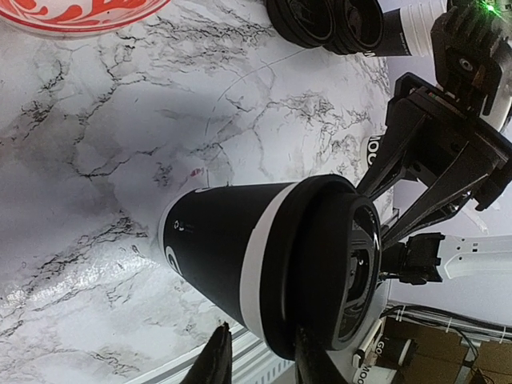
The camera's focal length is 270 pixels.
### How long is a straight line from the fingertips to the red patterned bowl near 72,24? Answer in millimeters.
173 mm

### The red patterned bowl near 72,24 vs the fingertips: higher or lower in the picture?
higher

